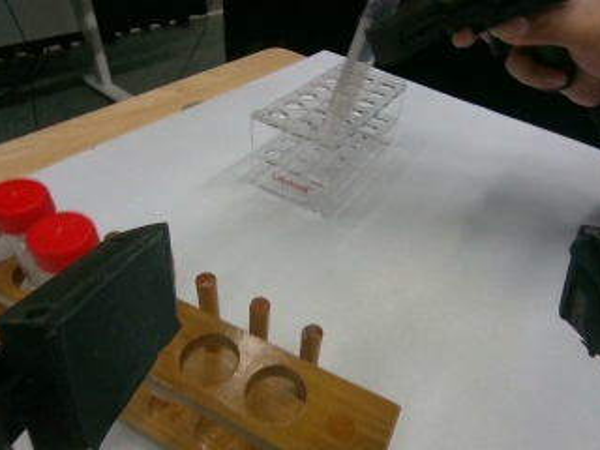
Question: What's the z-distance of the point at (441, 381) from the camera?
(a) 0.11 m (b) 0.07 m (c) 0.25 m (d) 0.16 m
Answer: c

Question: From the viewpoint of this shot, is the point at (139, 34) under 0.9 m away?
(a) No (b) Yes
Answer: a

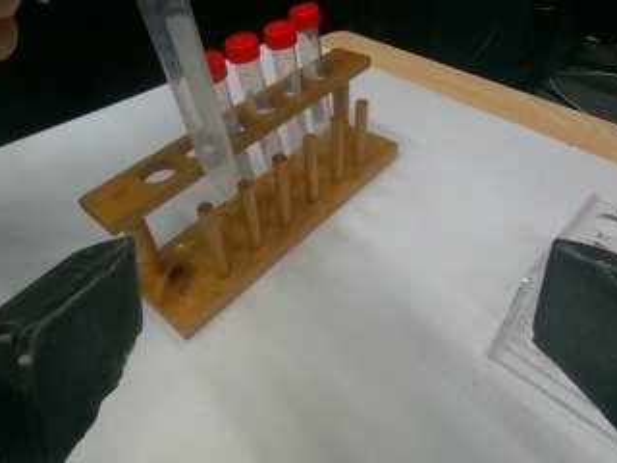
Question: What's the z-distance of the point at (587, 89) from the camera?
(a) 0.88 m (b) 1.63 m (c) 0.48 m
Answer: b

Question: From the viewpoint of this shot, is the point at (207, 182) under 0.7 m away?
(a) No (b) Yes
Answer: b

